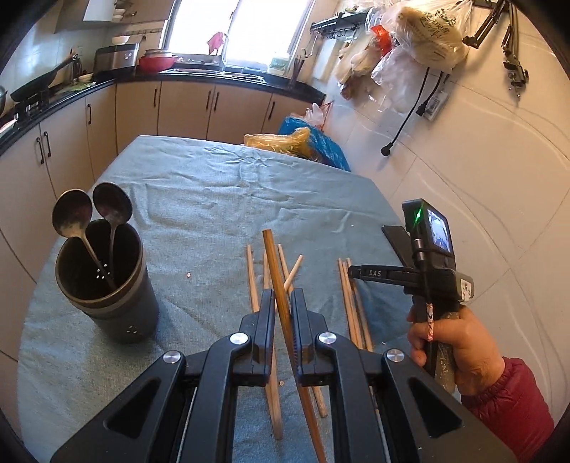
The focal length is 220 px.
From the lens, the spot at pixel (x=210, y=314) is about 0.222 m away.
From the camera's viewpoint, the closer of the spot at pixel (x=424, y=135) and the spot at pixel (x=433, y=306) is the spot at pixel (x=433, y=306).
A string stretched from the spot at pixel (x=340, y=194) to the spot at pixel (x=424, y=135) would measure 0.389 m.
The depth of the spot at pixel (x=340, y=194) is 0.502 m.
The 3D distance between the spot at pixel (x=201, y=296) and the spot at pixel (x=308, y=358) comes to 0.193 m.
